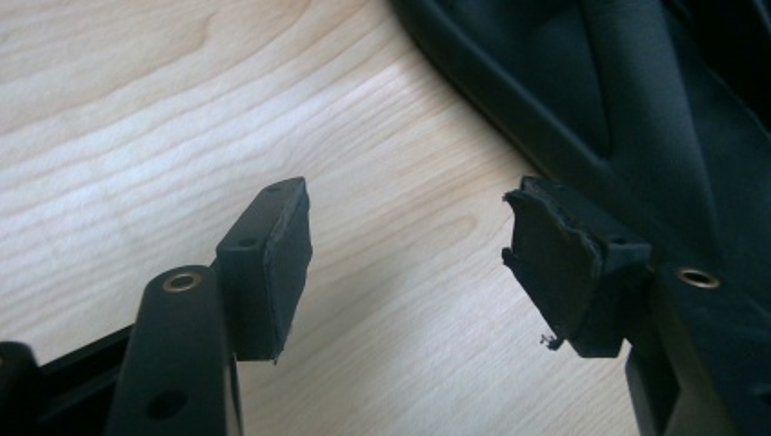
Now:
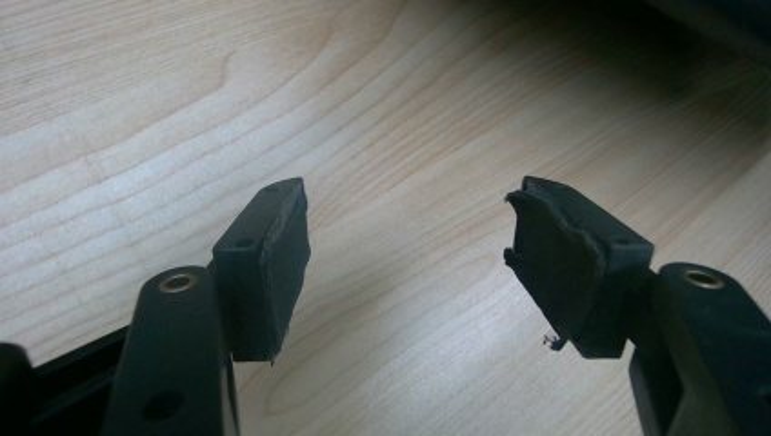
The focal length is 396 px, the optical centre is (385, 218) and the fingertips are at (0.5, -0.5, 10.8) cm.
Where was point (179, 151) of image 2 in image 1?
[159, 109]
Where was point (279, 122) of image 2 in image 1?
[258, 83]
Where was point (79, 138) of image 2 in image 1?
[58, 94]
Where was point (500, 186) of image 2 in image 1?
[483, 149]
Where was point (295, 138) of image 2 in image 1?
[275, 98]
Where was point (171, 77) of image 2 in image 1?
[152, 36]
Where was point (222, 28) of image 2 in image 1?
out of view
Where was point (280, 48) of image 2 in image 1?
[262, 10]
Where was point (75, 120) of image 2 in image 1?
[55, 76]
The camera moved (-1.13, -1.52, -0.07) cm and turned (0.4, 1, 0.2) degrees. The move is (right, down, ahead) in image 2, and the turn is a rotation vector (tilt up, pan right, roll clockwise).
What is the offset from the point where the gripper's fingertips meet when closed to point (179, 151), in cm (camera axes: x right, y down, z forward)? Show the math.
Same point in image 1: (159, 109)
Lens distortion: small
Corrected for the turn = (159, 109) rotated by (-0.4, -1, -0.2) degrees = (150, 112)
Parallax in y = 112 - 151 = -39 px
Pixels from centre = 112 - 218 = -106 px
Depth = (focal length * move down - pixels from centre * move ahead) / parallax = (396 * (-1.52) - (-106) * (-0.07)) / (-39) = (-601.92 - 7.42) / (-39) = -609.34 / (-39) = 15.6 cm
Right of the camera = (x - centre x) * depth / focal length = (179 - 385) * 15.6 / 396 = -8.1 cm
Down from the camera = (y - centre y) * depth / focal length = (151 - 218) * 15.6 / 396 = -2.6 cm
From the fingertips = (right, down, depth) - fingertips = (-8.1, -2.6, 15.6) - (0.5, -0.5, 10.8) = (-8.6, -2.1, 4.8) cm
Is that point where the fingertips would close? no
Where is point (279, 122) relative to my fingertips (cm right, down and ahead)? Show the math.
Same point in image 1: (258, 83)
Lens distortion: small
Corrected for the turn = (258, 83) rotated by (-0.4, -1, -0.2) degrees = (250, 86)
Parallax in y = 86 - 122 = -36 px
Pixels from centre = 86 - 218 = -132 px
Depth = (focal length * move down - pixels from centre * move ahead) / parallax = (396 * (-1.52) - (-132) * (-0.07)) / (-36) = (-601.92 - 9.24) / (-36) = -611.16 / (-36) = 17.0 cm
Right of the camera = (x - centre x) * depth / focal length = (279 - 385) * 17.0 / 396 = -4.6 cm
Down from the camera = (y - centre y) * depth / focal length = (122 - 218) * 17.0 / 396 = -4.1 cm
From the fingertips = (right, down, depth) - fingertips = (-4.6, -4.1, 17.0) - (0.5, -0.5, 10.8) = (-5.1, -3.6, 6.2) cm
Is that point where the fingertips would close? no
